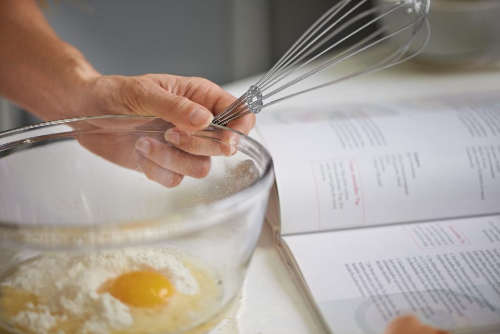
1. Give an estimate of the overall length of the raw egg at (141, 289). [inches]
About 1.6 inches.
2. What's the z-distance of the raw egg at (141, 289) from the camera, in inches?
About 18.6 inches.
